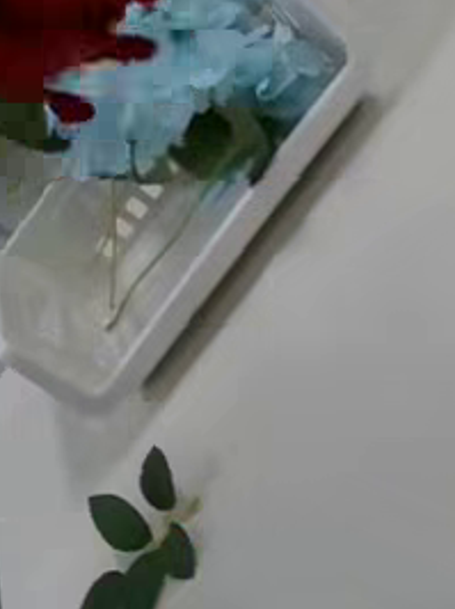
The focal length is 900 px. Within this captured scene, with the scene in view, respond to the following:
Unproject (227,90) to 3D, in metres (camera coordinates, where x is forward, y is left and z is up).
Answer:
(0.697, -0.001, 0.164)

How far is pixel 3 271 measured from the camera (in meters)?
0.859

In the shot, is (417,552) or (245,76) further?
(245,76)

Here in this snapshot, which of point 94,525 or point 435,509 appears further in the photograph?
point 94,525

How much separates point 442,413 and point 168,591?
21.9 cm

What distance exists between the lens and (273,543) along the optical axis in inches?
19.30

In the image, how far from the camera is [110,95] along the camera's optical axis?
68.5 cm

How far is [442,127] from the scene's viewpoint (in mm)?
587

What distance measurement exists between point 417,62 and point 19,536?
516 mm

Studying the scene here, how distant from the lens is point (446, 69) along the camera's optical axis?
2.052 ft

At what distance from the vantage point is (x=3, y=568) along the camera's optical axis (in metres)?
0.781

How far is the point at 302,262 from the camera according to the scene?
64.2 cm

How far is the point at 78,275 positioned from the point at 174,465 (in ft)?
1.131

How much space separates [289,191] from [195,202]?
0.145 metres

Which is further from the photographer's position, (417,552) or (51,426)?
(51,426)

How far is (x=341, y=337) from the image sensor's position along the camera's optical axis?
21.52 inches

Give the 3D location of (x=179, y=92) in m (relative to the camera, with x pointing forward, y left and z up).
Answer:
(0.695, 0.036, 0.161)

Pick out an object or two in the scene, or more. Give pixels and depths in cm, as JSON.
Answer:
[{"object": "blue flowers", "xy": [200, 74], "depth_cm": 69.3}]
